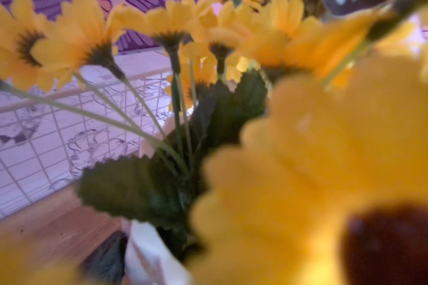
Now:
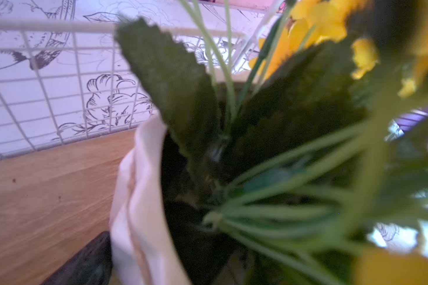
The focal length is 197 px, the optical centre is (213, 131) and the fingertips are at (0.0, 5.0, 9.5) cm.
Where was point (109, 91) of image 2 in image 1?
[87, 145]
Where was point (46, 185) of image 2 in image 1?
[48, 228]
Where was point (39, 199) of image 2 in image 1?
[44, 241]
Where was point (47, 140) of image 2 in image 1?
[41, 191]
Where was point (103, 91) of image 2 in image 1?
[83, 146]
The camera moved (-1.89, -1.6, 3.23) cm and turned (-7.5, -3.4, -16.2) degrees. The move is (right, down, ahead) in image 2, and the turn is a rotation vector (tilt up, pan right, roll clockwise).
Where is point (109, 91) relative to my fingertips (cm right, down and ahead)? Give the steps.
Same point in image 1: (87, 145)
Lens distortion: small
With the camera's turn undone = (87, 145) rotated by (7.5, 3.4, 16.2) degrees = (106, 86)
Disparity in y = 86 - 91 = -5 px, too small to triangulate
Depth ≈ 15.1 cm
Right of the camera ≈ -7.9 cm
Down from the camera ≈ -2.9 cm
Offset = (right, down, depth) - fingertips = (-7.9, -2.9, 15.1) - (0.0, 5.0, 9.5) = (-7.9, -7.9, 5.6) cm
Is that point where the fingertips would close? no
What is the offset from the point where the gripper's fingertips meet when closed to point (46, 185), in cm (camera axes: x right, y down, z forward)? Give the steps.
Same point in image 1: (48, 228)
Lens distortion: small, but non-square pixels can throw off triangulation
Depth ≈ 10.1 cm
Right of the camera ≈ -8.6 cm
Down from the camera ≈ 2.6 cm
Offset = (right, down, depth) - fingertips = (-8.6, 2.6, 10.1) - (0.0, 5.0, 9.5) = (-8.6, -2.4, 0.6) cm
Is that point where the fingertips would close? no
